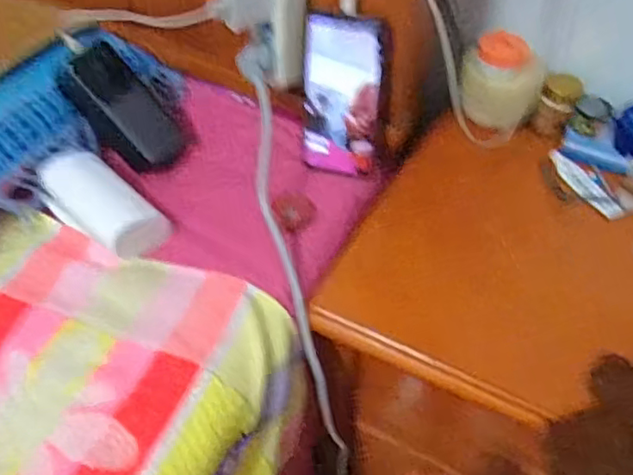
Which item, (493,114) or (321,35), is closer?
(321,35)

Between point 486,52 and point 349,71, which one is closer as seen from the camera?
point 349,71

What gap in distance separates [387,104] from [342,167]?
0.079m

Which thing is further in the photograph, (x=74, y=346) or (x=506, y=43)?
(x=506, y=43)

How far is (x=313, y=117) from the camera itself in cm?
63.6

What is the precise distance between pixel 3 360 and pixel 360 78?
1.289ft

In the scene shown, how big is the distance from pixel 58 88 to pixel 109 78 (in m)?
0.058

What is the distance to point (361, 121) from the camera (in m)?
0.615

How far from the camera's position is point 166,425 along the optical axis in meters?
0.493

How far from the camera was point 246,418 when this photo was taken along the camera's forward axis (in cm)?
52.6

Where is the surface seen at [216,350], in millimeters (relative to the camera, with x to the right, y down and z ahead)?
(-83, 94, 528)

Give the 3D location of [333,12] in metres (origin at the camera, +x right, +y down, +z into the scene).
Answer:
(0.016, -0.207, 0.578)

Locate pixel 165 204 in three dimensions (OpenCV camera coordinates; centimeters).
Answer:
(-15.5, -3.4, 65.5)

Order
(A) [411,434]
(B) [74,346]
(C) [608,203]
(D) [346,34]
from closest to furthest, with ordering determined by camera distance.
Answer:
(B) [74,346], (D) [346,34], (C) [608,203], (A) [411,434]

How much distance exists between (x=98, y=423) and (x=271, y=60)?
358mm

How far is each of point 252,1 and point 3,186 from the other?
11.28 inches

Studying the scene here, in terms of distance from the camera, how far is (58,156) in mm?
620

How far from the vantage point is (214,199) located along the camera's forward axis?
65.7 centimetres

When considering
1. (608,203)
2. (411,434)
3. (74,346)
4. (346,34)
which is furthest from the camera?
(411,434)

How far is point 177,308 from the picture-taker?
1.802 ft

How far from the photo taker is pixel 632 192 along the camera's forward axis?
0.654 meters

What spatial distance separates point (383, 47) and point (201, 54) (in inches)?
9.97

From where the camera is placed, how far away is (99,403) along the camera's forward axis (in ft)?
1.624
